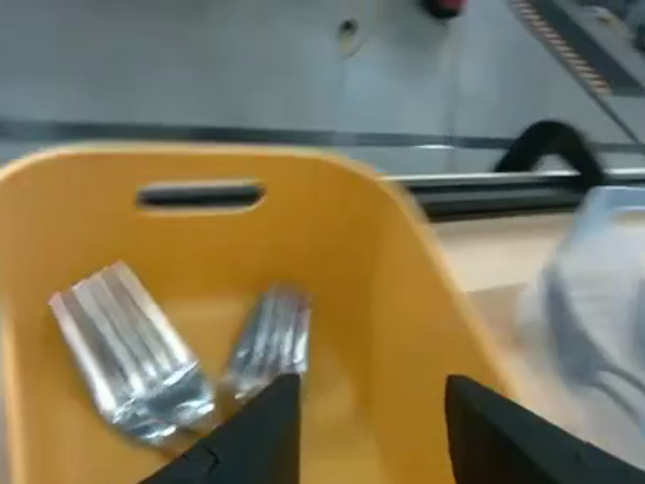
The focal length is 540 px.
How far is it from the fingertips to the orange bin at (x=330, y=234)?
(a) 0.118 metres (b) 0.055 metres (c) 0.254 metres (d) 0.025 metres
a
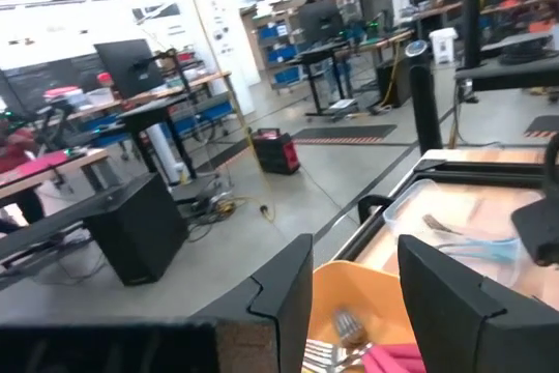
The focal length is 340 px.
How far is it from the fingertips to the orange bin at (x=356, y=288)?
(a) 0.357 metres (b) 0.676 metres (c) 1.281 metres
a
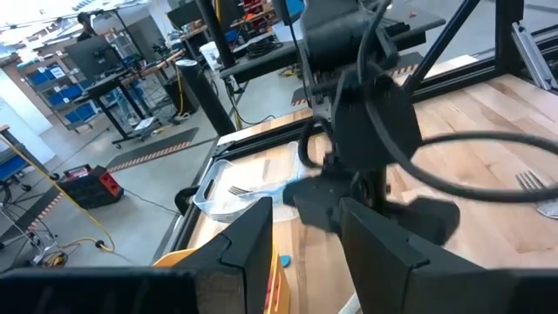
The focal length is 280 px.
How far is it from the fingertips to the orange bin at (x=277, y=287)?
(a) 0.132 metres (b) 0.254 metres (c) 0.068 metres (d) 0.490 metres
b
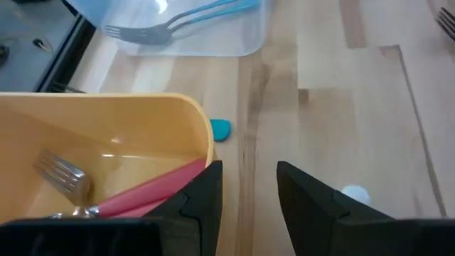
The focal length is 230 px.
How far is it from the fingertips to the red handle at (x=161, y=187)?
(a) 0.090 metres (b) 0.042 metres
a
